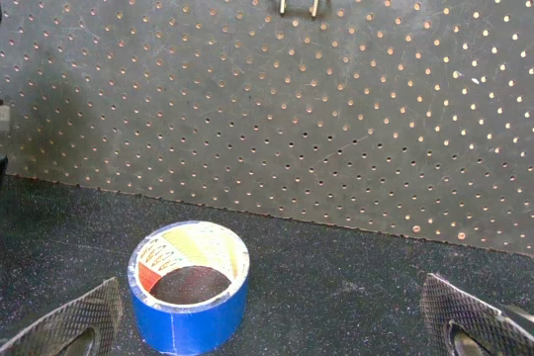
(1) If the hand sits mid-frame, which side of it, right or left, has more room to spare because of the pegboard seen at [383, 117]?
A. right
B. left
Solution: B.
(2) Swiping the tape roll away from the gripper: left or right, from the camera's view?
A. left
B. right
Solution: A.
(3) Suppose you stand behind the camera facing the same way. Which shoulder, right or left, is the tape roll closer to?
A. left
B. right
Solution: A.
